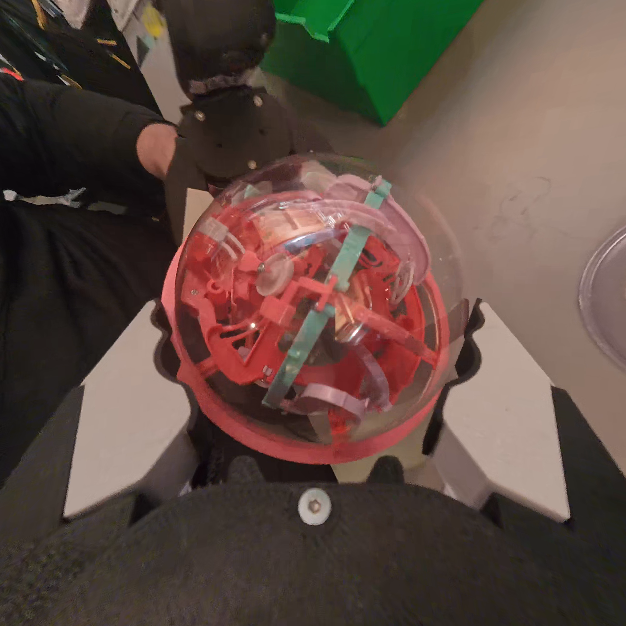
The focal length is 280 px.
Q1. what depth is the green plastic bin @ x=374, y=43 at
Report lengths in inches. Reply in plain English.
A1. The range from the camera to the green plastic bin @ x=374, y=43 is 8.0 inches.

Q2. what depth is the maze ball @ x=306, y=305 at
Report lengths in inches. Reply in plain English.
A2. The range from the camera to the maze ball @ x=306, y=305 is 4.6 inches.

Q3. what depth is the spot at x=285, y=100 at
Report lengths in inches. Reply in plain English.
A3. The range from the camera to the spot at x=285, y=100 is 13.9 inches.

Q4. what depth is the spot at x=486, y=100 at
Report lengths in inches. Reply in plain English.
A4. The range from the camera to the spot at x=486, y=100 is 8.6 inches.

Q5. what depth is the spot at x=54, y=99 at
Report lengths in inches. Reply in plain English.
A5. The range from the camera to the spot at x=54, y=99 is 11.2 inches.

Q6. what depth is the spot at x=348, y=412 at
Report lengths in inches. Reply in plain English.
A6. The range from the camera to the spot at x=348, y=412 is 4.6 inches.

Q7. the spot at x=361, y=242 or the spot at x=505, y=175 nearer to camera
Reply in plain English.
A7. The spot at x=361, y=242 and the spot at x=505, y=175 differ in depth, and the closer of them is the spot at x=361, y=242.

